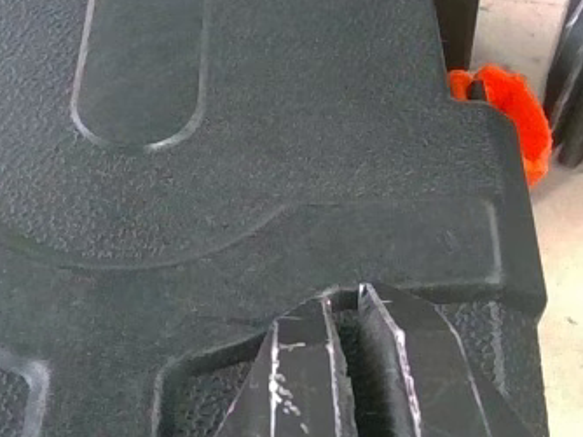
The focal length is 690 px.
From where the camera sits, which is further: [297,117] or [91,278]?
[297,117]

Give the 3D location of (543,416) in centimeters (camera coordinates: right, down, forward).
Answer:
(3.4, 2.7, 9.3)

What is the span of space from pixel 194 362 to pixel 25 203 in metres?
0.035

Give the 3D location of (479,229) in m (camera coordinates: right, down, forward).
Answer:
(0.029, 0.002, 0.106)

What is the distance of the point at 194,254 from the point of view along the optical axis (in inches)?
3.94

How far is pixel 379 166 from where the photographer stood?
0.368 feet

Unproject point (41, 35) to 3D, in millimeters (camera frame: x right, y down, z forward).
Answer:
(-46, -34, 131)

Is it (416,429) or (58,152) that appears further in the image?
(58,152)

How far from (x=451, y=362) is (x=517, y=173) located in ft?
0.180

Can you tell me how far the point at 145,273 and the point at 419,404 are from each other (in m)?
0.048

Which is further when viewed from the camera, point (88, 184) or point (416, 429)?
point (88, 184)

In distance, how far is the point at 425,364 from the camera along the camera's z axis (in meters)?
0.070

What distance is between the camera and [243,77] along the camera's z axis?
0.404 feet

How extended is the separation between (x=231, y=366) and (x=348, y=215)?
0.028 m

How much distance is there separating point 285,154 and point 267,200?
0.010 metres

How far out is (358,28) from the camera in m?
0.131

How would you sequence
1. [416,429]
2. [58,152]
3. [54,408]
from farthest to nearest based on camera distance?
[58,152] → [54,408] → [416,429]

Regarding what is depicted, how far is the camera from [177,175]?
0.108 m

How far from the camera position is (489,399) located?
2.58 inches

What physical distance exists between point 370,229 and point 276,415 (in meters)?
0.047

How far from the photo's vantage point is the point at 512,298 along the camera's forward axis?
102 millimetres

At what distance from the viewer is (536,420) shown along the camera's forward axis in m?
0.091

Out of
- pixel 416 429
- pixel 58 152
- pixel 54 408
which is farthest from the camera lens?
pixel 58 152
